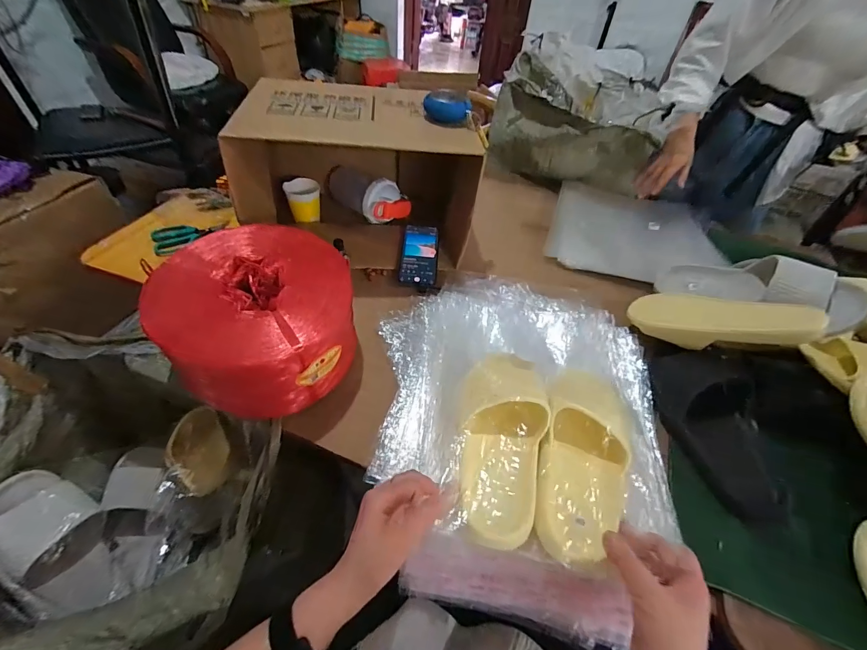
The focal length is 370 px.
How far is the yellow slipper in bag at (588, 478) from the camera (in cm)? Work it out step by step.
Edge pixels: (589, 373), (568, 564)
True span parallel to the image plane ~ 23.5 cm
Span in the image = sqrt((589 - 568)**2 + (564 - 373)**2) = 192 px
Depth = focal length * true span / span in the image = 370 * 23.5 / 192 = 45.3 cm
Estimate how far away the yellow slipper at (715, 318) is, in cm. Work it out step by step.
Edge pixels: (626, 313), (825, 332)
True span parallel to the image plane ~ 32.0 cm
Span in the image = sqrt((825 - 626)**2 + (332 - 313)**2) = 200 px
Depth = focal length * true span / span in the image = 370 * 32.0 / 200 = 59.2 cm
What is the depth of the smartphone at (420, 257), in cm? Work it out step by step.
Edge pixels: (423, 226), (417, 287)
True span parallel to the image plane ~ 12.5 cm
Span in the image = sqrt((423 - 417)**2 + (287 - 226)**2) = 61 px
Depth = focal length * true span / span in the image = 370 * 12.5 / 61 = 75.8 cm
